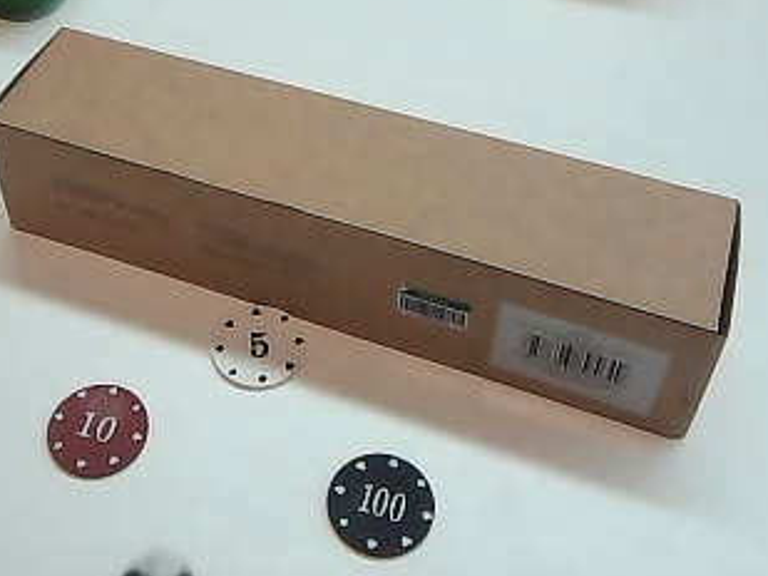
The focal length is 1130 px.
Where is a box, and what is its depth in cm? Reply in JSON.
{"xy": [560, 276], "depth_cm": 39.7}
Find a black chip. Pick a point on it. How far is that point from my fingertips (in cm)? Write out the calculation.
Where the fingertips would meet: pixel (157, 574), depth ≈ 9.6 cm
Black chip: pixel (379, 500), depth ≈ 41.1 cm
Forward = object depth − fingertip depth = 41.1 − 9.6 = 31.5 cm
Right of the fingertips ≈ 5.1 cm
Down from the fingertips ≈ 9.5 cm
Total distance = √(forward² + right² + down²) = √(31.5² + 5.1² + 9.5²) = 33.3 cm
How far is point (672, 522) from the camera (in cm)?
40.2
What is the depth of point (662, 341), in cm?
39.1
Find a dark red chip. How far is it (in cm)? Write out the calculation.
Location: (95, 435)
Edge pixels: (48, 432), (147, 432)
Size in the image = 147 − 48 = 99 px
Physical size ≈ 3.8 cm
Distance from the camera = focal length × physical size ÷ size in the image = 1130 × 3.8 ÷ 99 = 43.4 cm
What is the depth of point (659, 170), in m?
0.517
